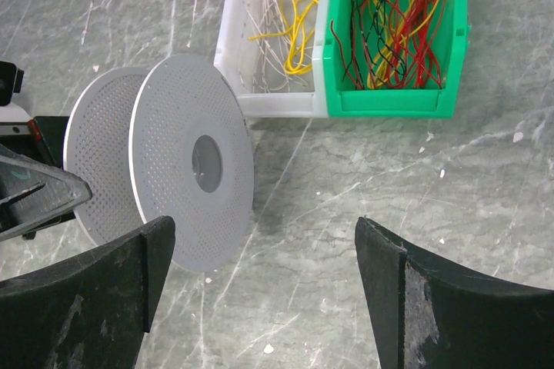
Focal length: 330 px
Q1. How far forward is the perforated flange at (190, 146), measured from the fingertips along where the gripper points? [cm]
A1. 12.1 cm

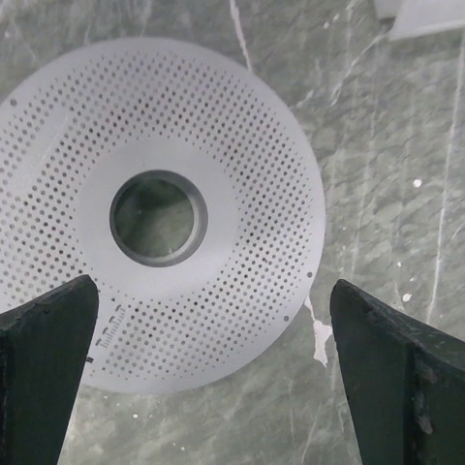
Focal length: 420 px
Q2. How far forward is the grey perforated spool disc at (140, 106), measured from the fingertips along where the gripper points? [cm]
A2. 11.8 cm

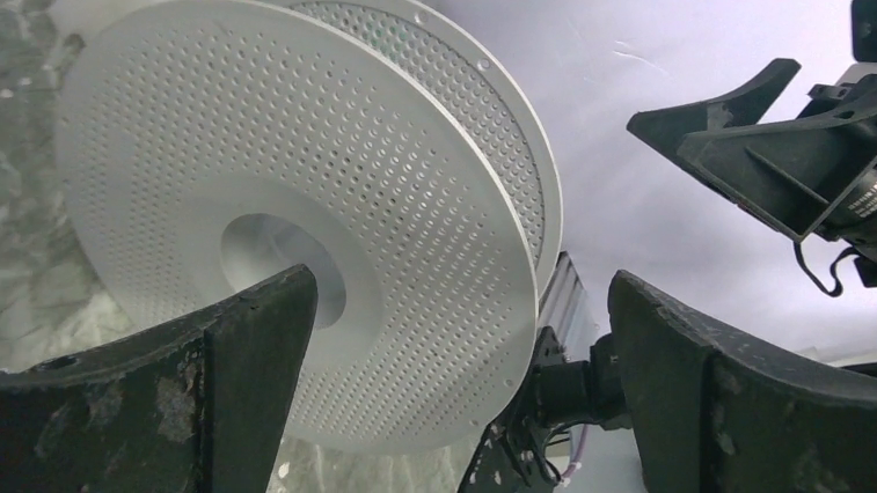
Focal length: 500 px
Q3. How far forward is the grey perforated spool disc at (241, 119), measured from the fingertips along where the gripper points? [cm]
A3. 4.1 cm

